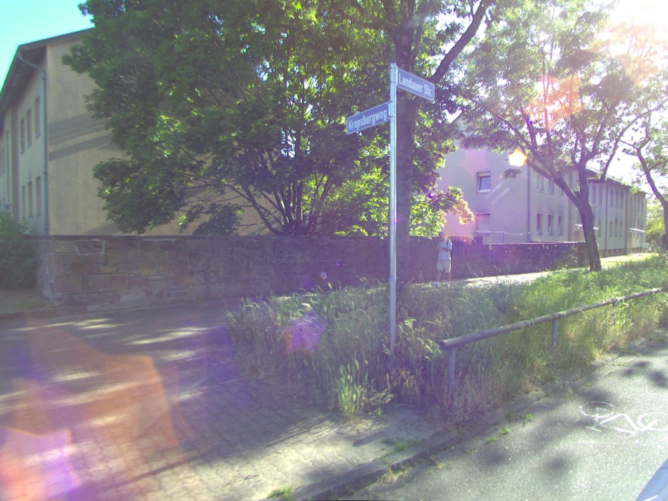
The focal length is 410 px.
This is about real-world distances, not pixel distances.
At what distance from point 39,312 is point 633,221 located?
172 feet

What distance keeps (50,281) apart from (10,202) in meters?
15.4

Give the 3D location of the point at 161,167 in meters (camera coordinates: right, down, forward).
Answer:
(-3.84, -1.79, 9.45)

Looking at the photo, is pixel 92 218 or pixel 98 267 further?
pixel 92 218

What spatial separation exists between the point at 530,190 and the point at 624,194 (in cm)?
2338

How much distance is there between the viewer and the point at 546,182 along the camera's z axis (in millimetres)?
26878

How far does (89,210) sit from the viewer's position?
48.6 ft

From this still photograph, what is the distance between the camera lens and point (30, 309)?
7.36m

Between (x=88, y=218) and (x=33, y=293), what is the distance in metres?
7.07

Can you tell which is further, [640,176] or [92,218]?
[640,176]

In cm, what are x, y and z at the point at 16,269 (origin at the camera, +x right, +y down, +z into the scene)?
(-660, 37, 896)

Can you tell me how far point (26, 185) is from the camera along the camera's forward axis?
17.8 m

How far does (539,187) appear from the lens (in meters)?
26.2

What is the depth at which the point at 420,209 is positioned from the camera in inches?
582

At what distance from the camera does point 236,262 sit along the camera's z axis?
963cm

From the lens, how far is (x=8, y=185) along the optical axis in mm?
21089

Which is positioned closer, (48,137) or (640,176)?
(48,137)

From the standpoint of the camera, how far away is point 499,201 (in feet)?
87.0

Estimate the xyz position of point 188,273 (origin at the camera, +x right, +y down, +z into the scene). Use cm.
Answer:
(-308, 47, 897)

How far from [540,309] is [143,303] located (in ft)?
23.8

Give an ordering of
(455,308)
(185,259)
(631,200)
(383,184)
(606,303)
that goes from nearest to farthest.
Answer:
1. (455,308)
2. (606,303)
3. (185,259)
4. (383,184)
5. (631,200)

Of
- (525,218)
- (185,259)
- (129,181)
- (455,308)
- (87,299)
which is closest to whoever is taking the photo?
(455,308)

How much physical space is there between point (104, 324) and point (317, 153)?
5072 millimetres
